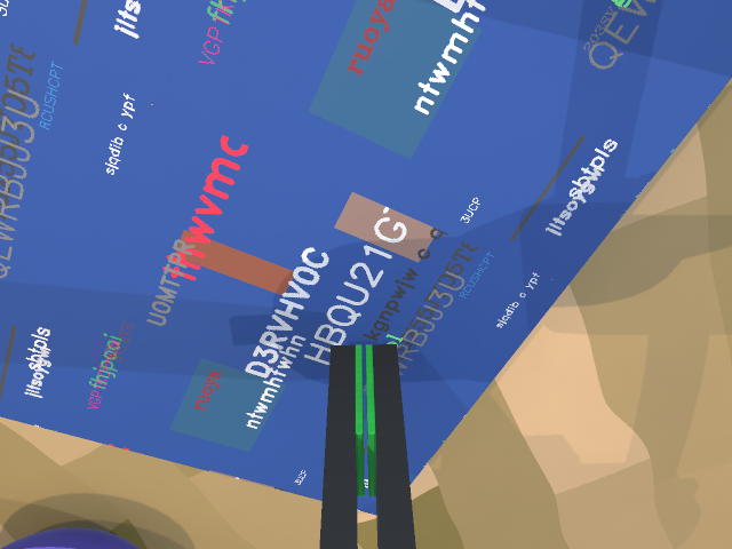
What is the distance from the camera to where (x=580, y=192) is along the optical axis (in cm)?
13.8

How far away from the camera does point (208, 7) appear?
112 mm

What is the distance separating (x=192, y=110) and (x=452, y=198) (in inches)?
2.55

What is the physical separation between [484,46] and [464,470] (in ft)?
0.590

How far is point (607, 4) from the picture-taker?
116 millimetres

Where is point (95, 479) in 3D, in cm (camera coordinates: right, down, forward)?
(-11.2, 8.5, 22.7)

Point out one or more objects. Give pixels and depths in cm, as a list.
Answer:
- box (312,204): 13.6 cm

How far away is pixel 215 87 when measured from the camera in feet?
0.395

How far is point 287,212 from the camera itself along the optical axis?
137mm

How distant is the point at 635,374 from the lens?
0.700ft

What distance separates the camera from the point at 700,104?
0.421ft

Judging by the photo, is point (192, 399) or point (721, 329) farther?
point (721, 329)

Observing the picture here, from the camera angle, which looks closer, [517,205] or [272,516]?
[517,205]

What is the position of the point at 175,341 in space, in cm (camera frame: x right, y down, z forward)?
(-5.4, 1.9, 15.5)

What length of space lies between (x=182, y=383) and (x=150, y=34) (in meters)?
0.097

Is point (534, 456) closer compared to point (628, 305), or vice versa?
point (628, 305)

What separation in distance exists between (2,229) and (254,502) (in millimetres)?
159

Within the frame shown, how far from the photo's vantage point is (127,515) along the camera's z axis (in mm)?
240
